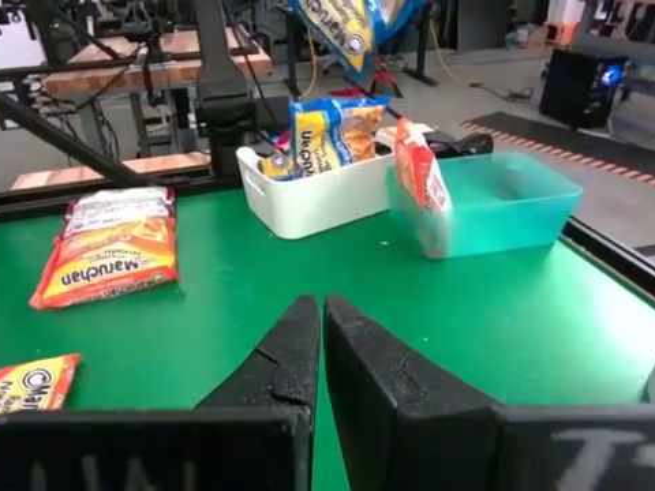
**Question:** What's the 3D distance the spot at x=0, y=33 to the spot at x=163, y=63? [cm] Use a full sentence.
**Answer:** A straight line from the spot at x=0, y=33 to the spot at x=163, y=63 would be 80.9 cm long.

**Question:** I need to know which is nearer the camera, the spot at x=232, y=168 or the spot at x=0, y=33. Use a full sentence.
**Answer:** Checking the spot at x=232, y=168 against the spot at x=0, y=33, the one with less depth is the spot at x=232, y=168.

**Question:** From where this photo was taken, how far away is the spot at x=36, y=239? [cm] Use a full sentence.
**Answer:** The camera is separated from the spot at x=36, y=239 by 54.6 cm.

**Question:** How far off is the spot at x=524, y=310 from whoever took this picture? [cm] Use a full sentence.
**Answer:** Seen from the camera, the spot at x=524, y=310 lies at a depth of 43.7 cm.

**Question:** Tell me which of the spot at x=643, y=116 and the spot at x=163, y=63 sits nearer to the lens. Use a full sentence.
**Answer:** Of the two, the spot at x=643, y=116 and the spot at x=163, y=63, the one nearest the camera is the spot at x=163, y=63.

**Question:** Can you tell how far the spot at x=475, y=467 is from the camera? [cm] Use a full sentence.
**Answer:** Seen from the camera, the spot at x=475, y=467 lies at a depth of 4.0 cm.

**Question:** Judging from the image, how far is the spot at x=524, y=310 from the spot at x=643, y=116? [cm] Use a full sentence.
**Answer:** Measured in 3D, the distance from the spot at x=524, y=310 to the spot at x=643, y=116 is 341.8 cm.

